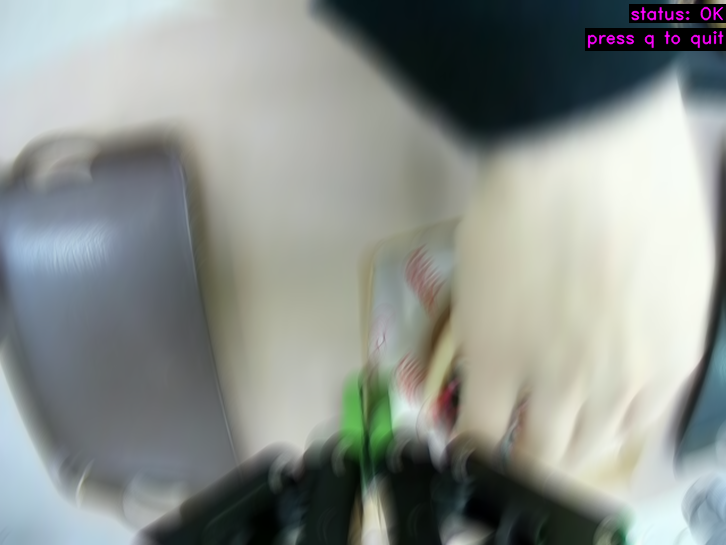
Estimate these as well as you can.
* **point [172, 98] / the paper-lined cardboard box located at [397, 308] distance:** 27 cm
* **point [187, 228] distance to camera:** 31 cm
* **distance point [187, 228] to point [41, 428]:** 34 cm
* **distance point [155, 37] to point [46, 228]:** 21 cm
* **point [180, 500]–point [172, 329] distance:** 22 cm
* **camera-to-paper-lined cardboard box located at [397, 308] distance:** 14 cm
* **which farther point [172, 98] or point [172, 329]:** point [172, 329]
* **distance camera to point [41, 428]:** 37 cm
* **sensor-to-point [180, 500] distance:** 39 cm
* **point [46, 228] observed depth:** 31 cm
